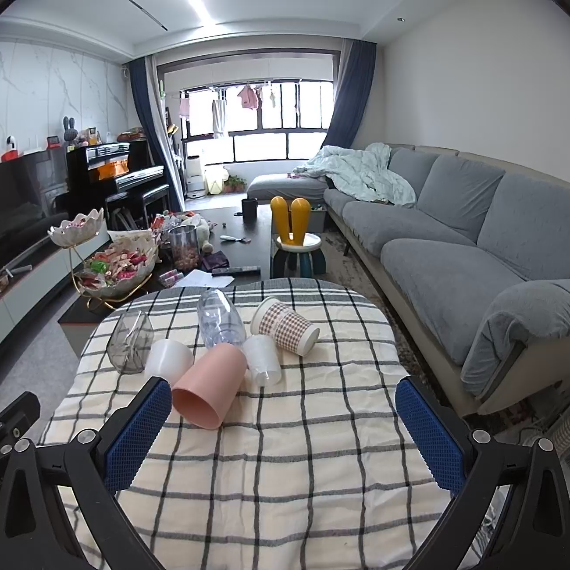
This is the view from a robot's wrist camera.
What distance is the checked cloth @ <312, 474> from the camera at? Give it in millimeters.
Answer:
I'd say 257 millimeters.
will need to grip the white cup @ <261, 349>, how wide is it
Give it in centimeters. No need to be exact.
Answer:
4 centimeters or so.
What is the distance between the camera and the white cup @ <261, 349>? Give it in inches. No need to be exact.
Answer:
Depth: 15 inches.
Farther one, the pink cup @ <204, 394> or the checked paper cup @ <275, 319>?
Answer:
The checked paper cup, it's more distant.
